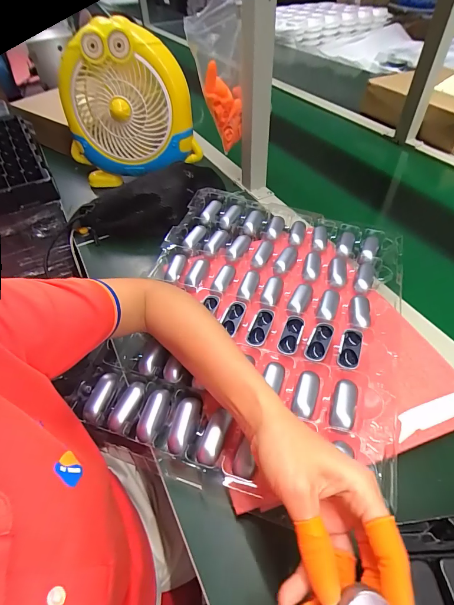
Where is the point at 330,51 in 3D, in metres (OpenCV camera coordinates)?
(0.544, -1.319, 1.744)

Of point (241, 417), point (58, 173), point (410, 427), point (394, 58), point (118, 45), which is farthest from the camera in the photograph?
point (394, 58)

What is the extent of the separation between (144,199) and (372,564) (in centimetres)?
53.6

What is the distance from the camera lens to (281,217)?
56.3cm

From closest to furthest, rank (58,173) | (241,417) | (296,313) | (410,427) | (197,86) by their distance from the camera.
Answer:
(241,417), (410,427), (296,313), (58,173), (197,86)

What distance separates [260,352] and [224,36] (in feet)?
1.755

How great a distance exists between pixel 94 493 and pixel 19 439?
82mm

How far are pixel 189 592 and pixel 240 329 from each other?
42.4 cm

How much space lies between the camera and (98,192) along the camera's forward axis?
2.381ft

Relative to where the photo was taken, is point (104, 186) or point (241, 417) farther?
point (104, 186)

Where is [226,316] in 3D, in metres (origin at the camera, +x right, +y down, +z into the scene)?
(0.000, 0.019, 0.428)

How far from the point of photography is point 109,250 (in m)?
0.594

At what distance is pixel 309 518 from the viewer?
0.639 feet

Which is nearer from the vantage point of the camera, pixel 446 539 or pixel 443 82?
pixel 446 539

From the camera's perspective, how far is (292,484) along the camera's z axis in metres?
0.204

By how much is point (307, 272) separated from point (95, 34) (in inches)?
20.16

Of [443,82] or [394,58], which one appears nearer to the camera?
[443,82]

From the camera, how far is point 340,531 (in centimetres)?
21.9

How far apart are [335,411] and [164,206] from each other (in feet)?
1.362

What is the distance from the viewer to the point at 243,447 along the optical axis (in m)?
0.319

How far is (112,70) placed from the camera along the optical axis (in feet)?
1.881

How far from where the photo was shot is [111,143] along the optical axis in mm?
659

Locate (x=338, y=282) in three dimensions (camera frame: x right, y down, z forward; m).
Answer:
(0.154, -0.027, 0.457)
